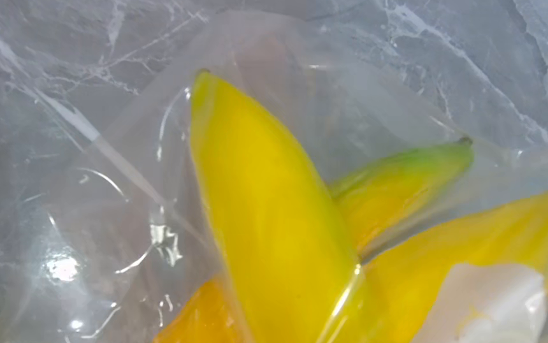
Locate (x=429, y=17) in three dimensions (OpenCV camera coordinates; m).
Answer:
(0.071, -0.063, 0.199)

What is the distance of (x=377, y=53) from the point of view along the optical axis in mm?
195

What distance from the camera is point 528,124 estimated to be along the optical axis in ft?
0.627

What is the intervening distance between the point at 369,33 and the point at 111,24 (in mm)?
108

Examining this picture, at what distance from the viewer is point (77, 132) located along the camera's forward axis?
18.6 cm

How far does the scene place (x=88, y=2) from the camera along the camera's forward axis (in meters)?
0.196

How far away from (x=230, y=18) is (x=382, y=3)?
0.067 metres

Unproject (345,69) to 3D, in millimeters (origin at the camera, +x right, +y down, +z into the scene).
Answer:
(32, -40, 193)

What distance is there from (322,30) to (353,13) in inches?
0.63

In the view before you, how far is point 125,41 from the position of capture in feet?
0.634

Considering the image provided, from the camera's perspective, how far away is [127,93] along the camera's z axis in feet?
0.621

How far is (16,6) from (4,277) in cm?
10.2

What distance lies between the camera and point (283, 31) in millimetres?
196

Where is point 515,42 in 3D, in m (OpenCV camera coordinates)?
(0.111, -0.055, 0.198)

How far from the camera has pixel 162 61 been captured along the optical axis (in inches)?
7.56

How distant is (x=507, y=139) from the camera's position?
0.622ft

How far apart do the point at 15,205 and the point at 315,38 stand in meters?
0.138

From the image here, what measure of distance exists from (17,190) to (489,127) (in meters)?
0.200
